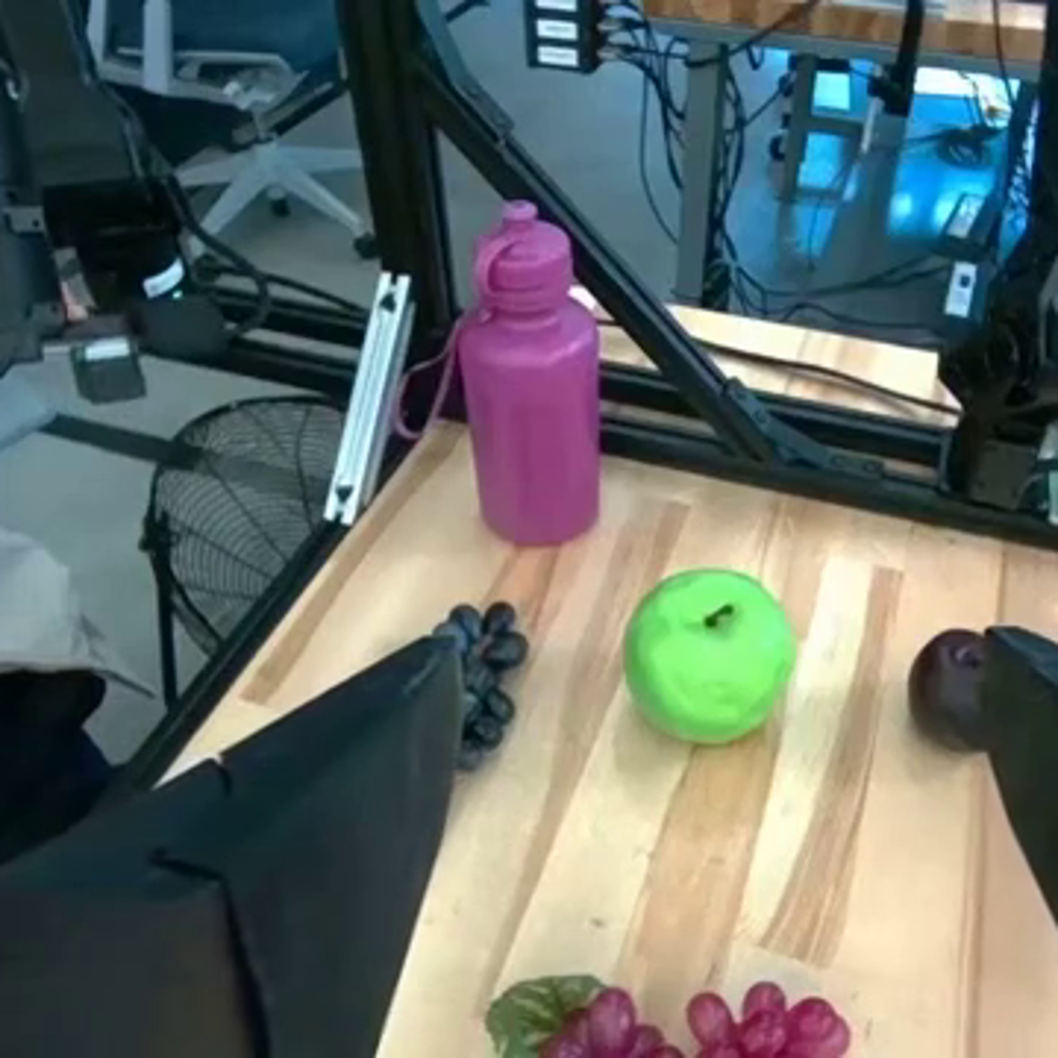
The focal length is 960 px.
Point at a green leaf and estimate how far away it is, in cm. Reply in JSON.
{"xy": [527, 1012], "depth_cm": 33.9}
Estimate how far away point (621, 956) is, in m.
0.392
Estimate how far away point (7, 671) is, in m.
0.734
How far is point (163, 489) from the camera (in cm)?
120.8
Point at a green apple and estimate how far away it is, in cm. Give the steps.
Position in the image: (709, 648)
Endpoints: (709, 571), (709, 742)
Size in the image = 742 - 571 = 171 px
Physical size ≈ 7.8 cm
Depth = focal length * physical size / size in the image = 960 * 7.8 / 171 = 43.8 cm
